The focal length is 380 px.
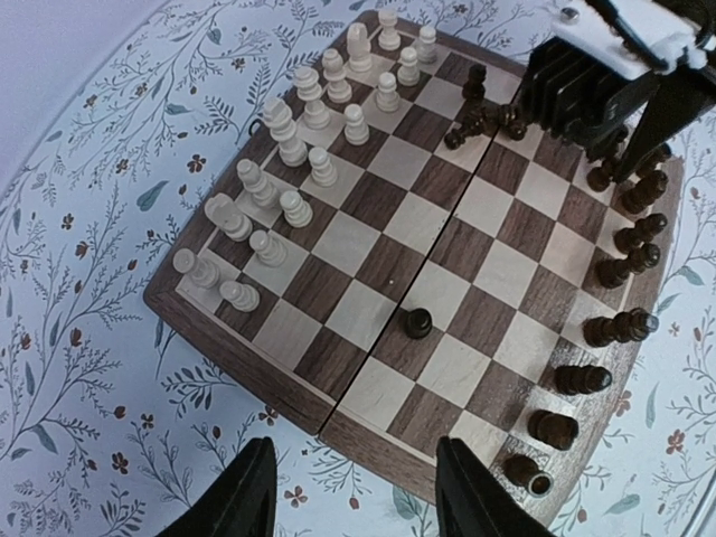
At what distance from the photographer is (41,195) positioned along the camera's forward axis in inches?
11.52

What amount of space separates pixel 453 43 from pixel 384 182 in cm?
13.6

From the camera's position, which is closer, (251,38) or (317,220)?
(317,220)

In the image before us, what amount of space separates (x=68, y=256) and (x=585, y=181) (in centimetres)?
40.3

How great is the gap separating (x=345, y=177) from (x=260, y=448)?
0.17m

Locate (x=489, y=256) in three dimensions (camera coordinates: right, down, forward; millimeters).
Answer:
(75, -4, 205)

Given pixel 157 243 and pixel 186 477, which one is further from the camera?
pixel 157 243

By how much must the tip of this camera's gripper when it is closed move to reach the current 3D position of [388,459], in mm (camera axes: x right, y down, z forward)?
(17, 51, 88)

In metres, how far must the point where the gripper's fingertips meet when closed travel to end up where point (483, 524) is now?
0.04

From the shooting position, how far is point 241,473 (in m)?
0.07

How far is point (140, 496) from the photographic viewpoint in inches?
8.21

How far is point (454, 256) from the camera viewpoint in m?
0.21

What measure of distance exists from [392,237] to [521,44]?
230mm

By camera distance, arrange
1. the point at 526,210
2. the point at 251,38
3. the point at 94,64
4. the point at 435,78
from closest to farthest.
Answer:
the point at 526,210, the point at 435,78, the point at 251,38, the point at 94,64

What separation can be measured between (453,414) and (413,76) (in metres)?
0.21

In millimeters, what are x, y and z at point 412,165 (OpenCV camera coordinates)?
(35, -60, 226)

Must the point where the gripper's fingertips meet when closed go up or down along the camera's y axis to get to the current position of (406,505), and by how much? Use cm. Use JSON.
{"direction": "down", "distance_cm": 9.2}

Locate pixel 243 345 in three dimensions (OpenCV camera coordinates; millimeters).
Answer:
(-63, 46, 206)

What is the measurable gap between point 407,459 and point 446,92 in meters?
0.23

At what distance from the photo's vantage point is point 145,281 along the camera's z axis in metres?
0.25

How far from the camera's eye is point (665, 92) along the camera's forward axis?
11.8 centimetres

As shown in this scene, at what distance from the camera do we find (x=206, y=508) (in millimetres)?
60

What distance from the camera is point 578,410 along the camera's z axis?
0.580 feet

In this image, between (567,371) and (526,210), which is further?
(526,210)

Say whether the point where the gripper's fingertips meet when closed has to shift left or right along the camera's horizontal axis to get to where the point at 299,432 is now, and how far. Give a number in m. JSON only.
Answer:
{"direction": "left", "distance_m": 0.034}

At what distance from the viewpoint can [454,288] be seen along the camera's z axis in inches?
7.98

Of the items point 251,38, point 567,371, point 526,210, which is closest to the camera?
point 567,371
